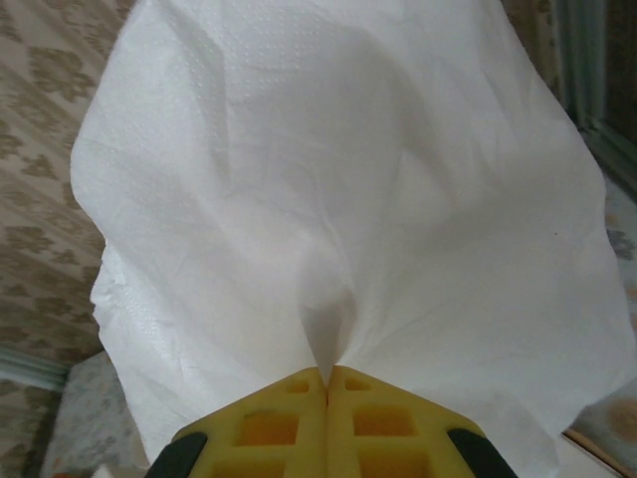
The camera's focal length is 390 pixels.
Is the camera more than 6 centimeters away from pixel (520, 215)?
yes
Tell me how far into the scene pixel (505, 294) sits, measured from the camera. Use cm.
11.8 centimeters
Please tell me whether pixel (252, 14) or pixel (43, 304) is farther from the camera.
pixel (43, 304)
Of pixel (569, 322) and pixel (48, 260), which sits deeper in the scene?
pixel (48, 260)
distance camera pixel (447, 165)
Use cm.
10.0 centimeters
